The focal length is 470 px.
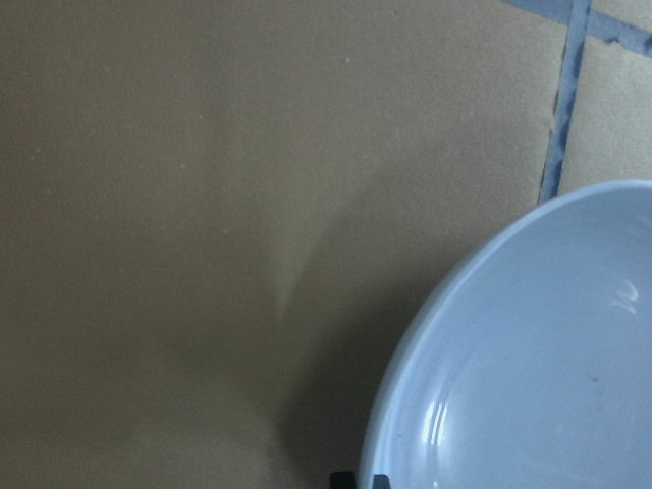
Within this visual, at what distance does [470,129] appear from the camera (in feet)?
0.579

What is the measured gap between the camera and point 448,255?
0.181 m

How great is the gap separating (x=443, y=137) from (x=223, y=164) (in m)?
0.081

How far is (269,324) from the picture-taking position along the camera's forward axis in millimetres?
157

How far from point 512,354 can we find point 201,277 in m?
0.122

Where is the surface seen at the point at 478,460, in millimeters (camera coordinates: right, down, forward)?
(59, 82, 183)

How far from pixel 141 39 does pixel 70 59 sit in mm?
19

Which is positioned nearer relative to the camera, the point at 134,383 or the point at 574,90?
the point at 134,383

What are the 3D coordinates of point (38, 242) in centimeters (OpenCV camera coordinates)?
(-7.8, -0.1, 12.8)

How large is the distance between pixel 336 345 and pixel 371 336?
1.4 centimetres

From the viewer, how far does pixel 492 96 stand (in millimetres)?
178

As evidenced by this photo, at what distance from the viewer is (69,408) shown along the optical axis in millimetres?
137

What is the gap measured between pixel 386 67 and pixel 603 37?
0.343 ft

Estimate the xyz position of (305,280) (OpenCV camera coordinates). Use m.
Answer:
(-0.007, 0.011, 0.160)

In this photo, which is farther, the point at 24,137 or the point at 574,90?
the point at 574,90

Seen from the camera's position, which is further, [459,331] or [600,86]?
[600,86]

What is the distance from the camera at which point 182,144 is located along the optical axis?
0.454 feet

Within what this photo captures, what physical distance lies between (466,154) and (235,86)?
8.8 cm

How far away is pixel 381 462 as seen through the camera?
16.6cm

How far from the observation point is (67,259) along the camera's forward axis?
131 millimetres

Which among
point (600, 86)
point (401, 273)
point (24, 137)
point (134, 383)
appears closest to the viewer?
point (24, 137)

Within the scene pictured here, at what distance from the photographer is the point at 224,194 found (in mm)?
145

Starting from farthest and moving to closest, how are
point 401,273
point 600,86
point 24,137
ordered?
point 600,86 > point 401,273 > point 24,137
